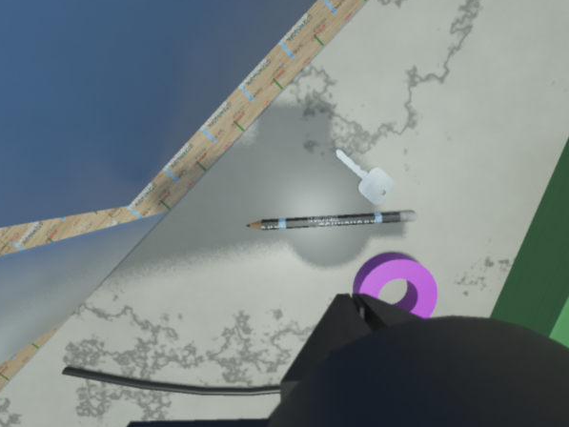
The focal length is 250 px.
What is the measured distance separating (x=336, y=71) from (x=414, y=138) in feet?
0.256

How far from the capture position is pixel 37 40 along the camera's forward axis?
0.339 meters

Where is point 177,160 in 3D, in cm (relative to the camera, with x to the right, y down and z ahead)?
(-36.6, -17.9, 90.5)

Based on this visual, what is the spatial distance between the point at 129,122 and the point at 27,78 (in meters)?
0.224

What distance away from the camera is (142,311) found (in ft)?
0.711

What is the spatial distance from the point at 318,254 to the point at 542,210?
7.33 inches

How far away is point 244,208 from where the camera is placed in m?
0.202

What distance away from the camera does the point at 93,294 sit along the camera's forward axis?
216mm

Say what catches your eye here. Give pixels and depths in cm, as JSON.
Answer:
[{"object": "pencil", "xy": [335, 220], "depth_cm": 19.3}, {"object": "key", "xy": [370, 181], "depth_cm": 19.2}]

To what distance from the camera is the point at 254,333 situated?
0.711 ft

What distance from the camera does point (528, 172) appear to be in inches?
7.48

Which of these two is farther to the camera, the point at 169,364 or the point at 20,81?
the point at 20,81

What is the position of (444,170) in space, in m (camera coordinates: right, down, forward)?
(0.129, -0.034, 0.192)

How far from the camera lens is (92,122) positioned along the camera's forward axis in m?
0.508

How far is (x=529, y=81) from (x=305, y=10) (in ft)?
2.738

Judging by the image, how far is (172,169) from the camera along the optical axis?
910mm
